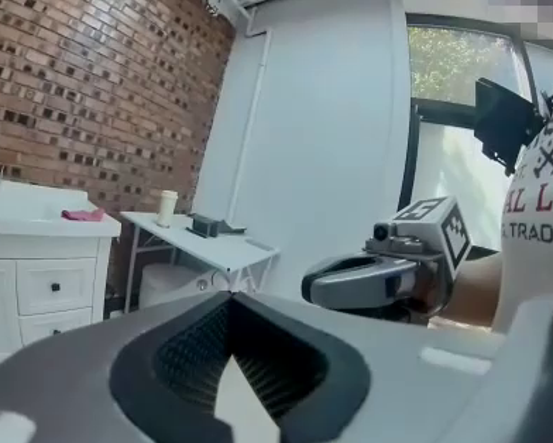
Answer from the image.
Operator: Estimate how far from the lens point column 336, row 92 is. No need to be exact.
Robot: 52 in.
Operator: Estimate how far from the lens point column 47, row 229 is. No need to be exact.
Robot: 17 in.
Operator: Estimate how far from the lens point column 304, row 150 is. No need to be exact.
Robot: 55 in.
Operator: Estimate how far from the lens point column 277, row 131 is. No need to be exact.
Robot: 58 in.
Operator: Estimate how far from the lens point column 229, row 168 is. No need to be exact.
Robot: 64 in.
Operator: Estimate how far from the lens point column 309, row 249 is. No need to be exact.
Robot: 54 in.
